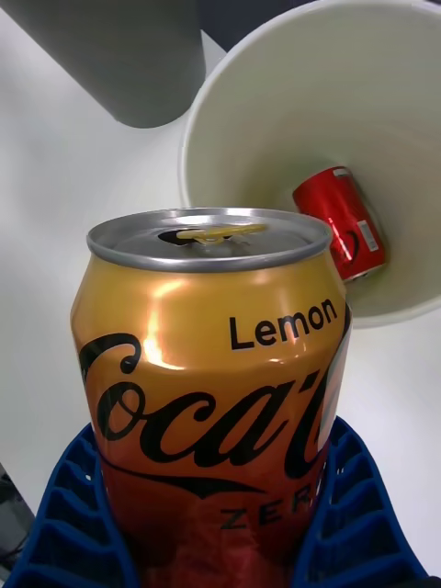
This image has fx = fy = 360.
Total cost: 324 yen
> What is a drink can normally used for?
It is used to hold a beverage.
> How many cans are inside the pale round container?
One can.
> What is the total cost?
The total cost is 324 yen.
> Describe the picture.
A blue gripper holds a yellow-to-red Lemon Coca-Cola Zero can near a pale round container with a red can inside, on a white surface.
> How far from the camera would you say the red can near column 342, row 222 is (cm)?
36.8 cm
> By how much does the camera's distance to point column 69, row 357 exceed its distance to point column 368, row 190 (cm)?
10.0 cm
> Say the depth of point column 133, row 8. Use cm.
31.4 cm
